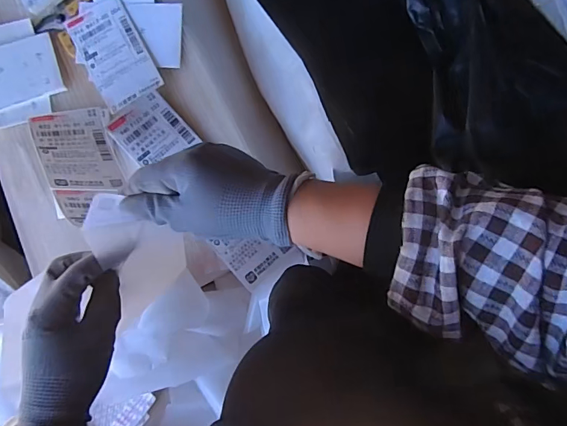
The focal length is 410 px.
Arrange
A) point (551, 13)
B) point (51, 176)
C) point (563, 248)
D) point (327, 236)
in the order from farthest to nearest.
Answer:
point (551, 13) > point (51, 176) > point (327, 236) > point (563, 248)

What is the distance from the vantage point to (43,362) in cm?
29.8

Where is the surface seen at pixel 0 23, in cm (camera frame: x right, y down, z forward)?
(-36.9, -24.7, 52.9)

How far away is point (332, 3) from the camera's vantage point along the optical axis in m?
0.47

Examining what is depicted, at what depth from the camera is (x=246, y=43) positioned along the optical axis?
1.791 feet

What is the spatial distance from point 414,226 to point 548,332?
0.310 ft

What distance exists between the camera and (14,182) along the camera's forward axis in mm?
530

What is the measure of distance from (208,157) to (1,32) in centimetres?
43.7

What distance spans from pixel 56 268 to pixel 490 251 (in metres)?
0.32

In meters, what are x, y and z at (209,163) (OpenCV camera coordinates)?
(-0.053, -0.036, 0.292)

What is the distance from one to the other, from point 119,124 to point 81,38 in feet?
0.41

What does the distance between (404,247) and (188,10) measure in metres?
0.42

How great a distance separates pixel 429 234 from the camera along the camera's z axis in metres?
0.25

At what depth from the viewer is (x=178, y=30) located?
19.42 inches

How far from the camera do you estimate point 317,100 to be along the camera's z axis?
1.539ft

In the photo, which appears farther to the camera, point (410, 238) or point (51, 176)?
point (51, 176)

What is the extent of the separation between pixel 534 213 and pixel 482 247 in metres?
0.03

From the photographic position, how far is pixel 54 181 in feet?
1.28

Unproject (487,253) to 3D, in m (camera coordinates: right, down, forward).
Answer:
(0.115, 0.022, 0.236)

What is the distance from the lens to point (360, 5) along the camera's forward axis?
46.7 cm

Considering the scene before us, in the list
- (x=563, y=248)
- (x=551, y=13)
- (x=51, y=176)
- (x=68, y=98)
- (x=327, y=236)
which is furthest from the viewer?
(x=68, y=98)

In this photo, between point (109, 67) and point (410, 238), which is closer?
point (410, 238)
